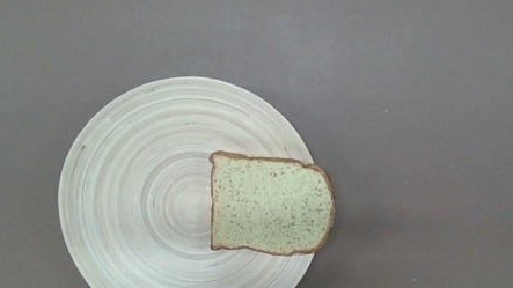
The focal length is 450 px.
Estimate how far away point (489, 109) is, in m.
0.530
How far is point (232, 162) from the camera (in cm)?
50.9
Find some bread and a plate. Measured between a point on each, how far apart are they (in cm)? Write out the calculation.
Bread: pixel (272, 202), depth ≈ 50.4 cm
Plate: pixel (133, 194), depth ≈ 53.4 cm
Difference in the image plane ≈ 16.7 cm
Depth difference = 53.4 - 50.4 = 3.0 cm
Distance = √(difference in the image plane² + depth difference²) = √(16.7² + 3.0²) = 17.0 cm
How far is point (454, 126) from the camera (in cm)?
53.2
